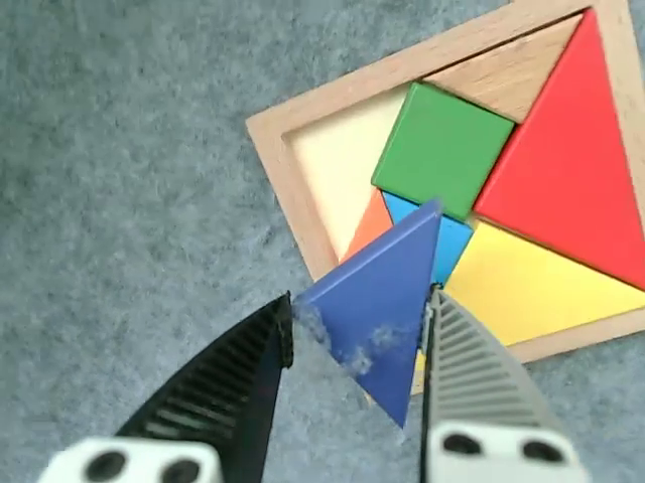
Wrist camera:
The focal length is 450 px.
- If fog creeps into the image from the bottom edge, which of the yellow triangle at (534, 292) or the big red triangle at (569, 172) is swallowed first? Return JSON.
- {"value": "the yellow triangle"}
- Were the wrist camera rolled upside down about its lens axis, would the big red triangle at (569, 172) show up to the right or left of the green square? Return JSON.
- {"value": "left"}
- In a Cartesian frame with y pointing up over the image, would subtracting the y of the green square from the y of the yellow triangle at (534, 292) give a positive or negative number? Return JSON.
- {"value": "negative"}
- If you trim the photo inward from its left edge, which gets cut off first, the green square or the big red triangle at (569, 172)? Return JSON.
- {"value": "the green square"}
